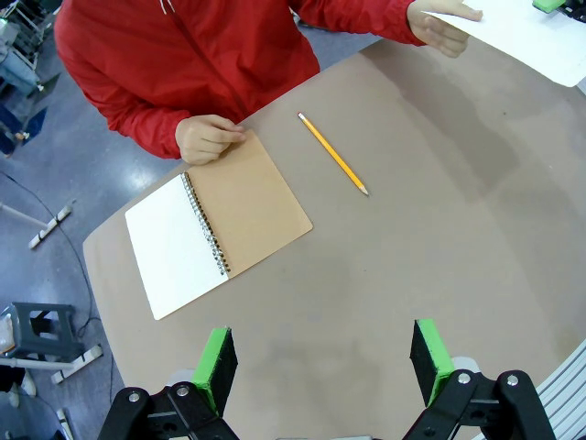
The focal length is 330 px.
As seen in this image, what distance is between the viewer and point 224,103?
59.5 cm

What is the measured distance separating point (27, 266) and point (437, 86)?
8.364ft

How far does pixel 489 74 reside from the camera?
460 millimetres

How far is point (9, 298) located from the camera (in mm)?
1791

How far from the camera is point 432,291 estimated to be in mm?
391

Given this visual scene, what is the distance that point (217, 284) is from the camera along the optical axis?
18.34 inches

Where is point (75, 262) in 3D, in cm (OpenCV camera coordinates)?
(-127.8, 23.2, 166.7)

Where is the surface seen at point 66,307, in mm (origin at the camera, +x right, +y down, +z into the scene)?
(-1269, 474, 1529)

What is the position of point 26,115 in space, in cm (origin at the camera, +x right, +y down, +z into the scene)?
(-272.9, -110.3, 249.5)

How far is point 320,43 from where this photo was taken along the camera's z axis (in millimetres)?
1738

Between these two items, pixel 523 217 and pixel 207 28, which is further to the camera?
pixel 207 28

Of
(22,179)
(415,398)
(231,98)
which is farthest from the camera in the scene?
(22,179)

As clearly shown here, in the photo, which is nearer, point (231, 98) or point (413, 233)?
point (413, 233)

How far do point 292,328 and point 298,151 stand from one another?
0.261m

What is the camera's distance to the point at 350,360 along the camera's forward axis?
390 mm

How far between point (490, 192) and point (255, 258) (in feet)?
1.135

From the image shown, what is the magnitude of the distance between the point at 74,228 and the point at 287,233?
185.2 centimetres

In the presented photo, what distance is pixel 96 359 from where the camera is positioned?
1.456 m

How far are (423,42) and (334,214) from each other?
0.284m

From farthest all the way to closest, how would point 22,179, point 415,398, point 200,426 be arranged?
point 22,179, point 415,398, point 200,426

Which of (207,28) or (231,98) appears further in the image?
(231,98)

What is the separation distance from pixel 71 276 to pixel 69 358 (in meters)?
0.490

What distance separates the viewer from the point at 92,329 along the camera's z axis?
1.498 m
